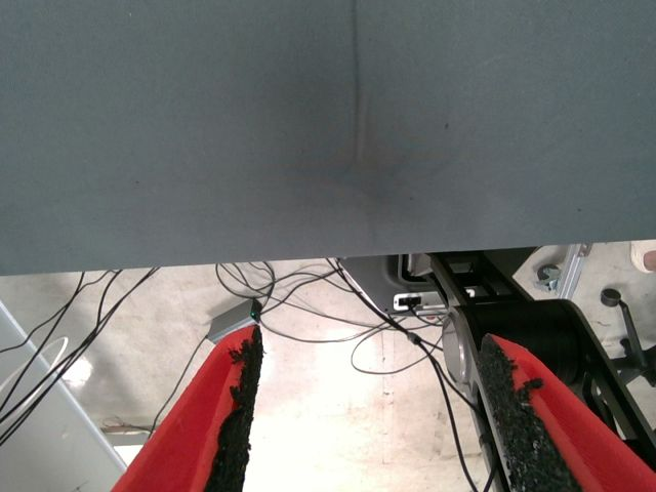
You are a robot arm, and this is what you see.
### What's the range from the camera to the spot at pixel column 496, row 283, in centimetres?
74.2 centimetres

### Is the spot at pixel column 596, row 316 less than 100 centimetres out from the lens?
no

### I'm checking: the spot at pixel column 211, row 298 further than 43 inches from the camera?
yes

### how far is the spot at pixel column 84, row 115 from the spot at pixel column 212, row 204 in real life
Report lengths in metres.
0.077 metres

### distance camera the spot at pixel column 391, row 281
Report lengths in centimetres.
101.0 centimetres

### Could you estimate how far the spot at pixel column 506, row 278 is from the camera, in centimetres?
69.8 centimetres

